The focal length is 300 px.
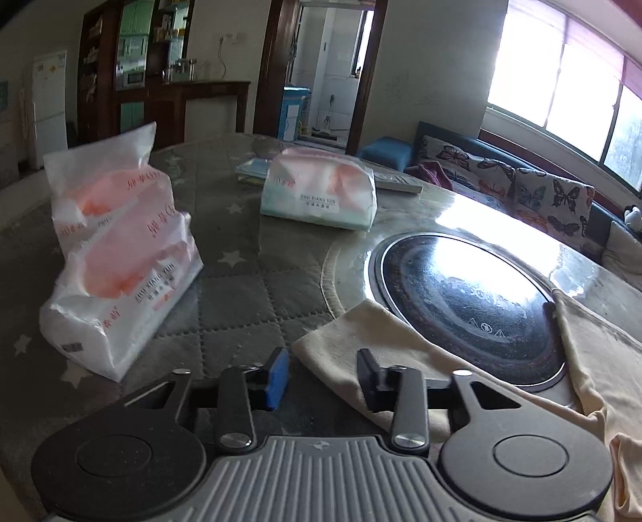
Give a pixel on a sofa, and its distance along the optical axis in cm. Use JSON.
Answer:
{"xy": [521, 188], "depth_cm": 143.6}

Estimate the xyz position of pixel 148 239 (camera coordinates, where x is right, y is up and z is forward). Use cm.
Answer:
(-11.2, 2.9, 16.8)

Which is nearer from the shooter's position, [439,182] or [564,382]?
[564,382]

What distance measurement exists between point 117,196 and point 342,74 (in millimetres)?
4266

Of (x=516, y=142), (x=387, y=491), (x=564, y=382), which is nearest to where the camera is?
(x=387, y=491)

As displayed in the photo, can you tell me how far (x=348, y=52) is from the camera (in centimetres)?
316.6

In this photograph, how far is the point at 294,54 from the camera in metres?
2.948

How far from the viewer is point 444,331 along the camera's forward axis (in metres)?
0.229

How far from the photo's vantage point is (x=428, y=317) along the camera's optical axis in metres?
0.239

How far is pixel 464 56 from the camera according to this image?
51.55 inches

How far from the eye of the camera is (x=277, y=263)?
0.257 m

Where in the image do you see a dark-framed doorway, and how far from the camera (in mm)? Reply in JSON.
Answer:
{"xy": [325, 68], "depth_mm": 3383}

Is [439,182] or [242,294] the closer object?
[242,294]

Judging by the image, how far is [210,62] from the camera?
182.8 centimetres

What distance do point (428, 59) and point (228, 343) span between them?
2050 millimetres

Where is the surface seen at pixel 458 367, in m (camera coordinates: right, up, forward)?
(0.097, -0.058, 0.190)

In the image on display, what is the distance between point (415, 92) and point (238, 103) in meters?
1.321

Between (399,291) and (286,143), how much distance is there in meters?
0.498

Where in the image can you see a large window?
(562, 80)

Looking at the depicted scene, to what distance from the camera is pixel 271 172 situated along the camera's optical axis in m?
0.291
